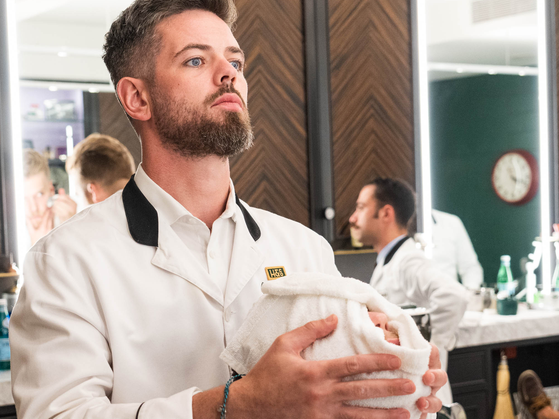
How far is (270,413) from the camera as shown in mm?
1118

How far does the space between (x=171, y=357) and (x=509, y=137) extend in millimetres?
3669

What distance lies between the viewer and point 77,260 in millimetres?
1360

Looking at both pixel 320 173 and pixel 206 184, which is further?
pixel 320 173

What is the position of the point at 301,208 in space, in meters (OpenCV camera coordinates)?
(0.10, 0.00, 3.95)

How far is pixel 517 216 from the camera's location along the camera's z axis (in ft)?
15.6

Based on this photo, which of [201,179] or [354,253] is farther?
[354,253]

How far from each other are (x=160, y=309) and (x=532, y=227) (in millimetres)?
3720

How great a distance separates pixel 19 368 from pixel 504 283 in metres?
3.72

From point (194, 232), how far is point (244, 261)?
0.32 ft

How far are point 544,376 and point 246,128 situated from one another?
3.53 metres

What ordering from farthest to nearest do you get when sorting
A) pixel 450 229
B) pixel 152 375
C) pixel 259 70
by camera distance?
pixel 450 229, pixel 259 70, pixel 152 375

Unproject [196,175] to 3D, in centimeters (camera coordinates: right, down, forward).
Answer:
(-14, -6, 150)

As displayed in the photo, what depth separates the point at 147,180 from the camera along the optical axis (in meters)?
1.50

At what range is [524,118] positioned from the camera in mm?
4779

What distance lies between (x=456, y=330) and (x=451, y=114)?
4.37 feet

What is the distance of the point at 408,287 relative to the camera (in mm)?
3625

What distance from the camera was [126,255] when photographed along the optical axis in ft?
4.61

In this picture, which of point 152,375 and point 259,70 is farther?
point 259,70

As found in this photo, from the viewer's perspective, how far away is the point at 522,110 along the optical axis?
15.7 feet

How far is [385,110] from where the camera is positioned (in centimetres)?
424

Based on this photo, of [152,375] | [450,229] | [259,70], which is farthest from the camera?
[450,229]

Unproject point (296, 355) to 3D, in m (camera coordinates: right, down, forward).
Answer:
(0.02, 0.18, 1.12)
